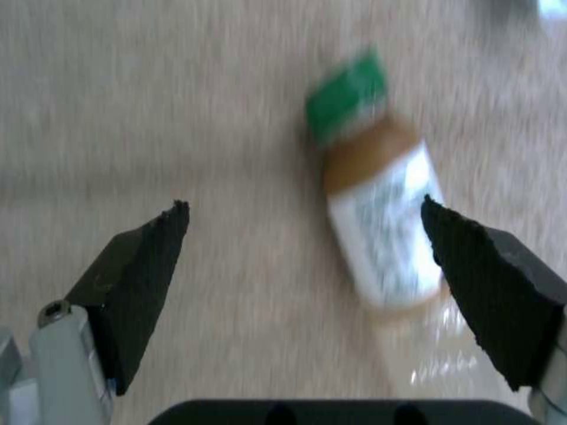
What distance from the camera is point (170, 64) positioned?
0.12 metres

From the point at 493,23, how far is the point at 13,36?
0.26 meters

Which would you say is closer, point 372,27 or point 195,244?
point 195,244

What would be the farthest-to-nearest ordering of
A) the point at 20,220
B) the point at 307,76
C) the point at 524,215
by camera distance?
the point at 524,215
the point at 307,76
the point at 20,220

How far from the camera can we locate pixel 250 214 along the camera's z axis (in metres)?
0.14

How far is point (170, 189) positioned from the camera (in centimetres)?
12.4

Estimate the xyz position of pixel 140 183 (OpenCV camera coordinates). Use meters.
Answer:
(-0.060, -0.010, 0.120)

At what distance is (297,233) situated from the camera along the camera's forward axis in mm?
142

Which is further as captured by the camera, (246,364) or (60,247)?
(246,364)

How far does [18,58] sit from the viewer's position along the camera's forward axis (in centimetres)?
10.7

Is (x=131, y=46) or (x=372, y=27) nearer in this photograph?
(x=131, y=46)

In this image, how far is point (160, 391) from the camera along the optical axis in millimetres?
121

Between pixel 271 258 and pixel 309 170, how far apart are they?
0.04 m

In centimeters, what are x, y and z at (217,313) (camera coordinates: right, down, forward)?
(-3.0, 3.4, 12.9)

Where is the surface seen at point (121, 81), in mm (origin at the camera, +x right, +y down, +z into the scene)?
(-67, -41, 118)

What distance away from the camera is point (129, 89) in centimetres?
11.9

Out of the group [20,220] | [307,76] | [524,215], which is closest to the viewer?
[20,220]

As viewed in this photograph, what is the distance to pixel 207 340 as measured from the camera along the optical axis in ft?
0.42

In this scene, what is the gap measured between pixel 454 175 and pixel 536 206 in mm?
78

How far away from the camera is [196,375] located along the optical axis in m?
0.13

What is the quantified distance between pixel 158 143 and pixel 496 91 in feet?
0.69

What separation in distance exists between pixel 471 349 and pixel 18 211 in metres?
0.24

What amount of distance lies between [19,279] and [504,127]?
0.878 feet
